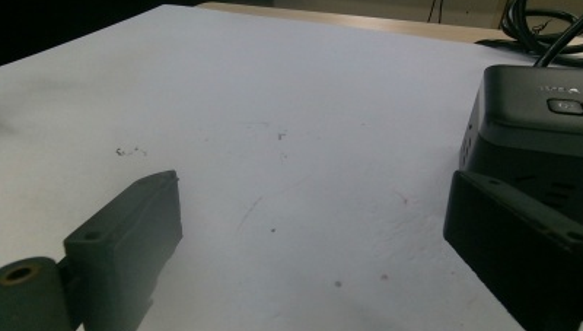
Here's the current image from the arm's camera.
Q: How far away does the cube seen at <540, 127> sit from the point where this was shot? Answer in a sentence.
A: It's 13.3 centimetres away.
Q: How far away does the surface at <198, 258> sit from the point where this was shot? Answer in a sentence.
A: It's 16.7 centimetres away.
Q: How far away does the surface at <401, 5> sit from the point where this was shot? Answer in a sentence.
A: It's 136.1 centimetres away.
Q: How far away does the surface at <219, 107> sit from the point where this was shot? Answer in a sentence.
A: It's 28.7 centimetres away.
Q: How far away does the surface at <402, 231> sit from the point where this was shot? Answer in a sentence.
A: It's 16.7 centimetres away.
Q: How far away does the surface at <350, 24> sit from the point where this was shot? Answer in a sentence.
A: It's 45.2 centimetres away.
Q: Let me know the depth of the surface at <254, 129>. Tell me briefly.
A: Roughly 25.4 centimetres from the viewpoint.
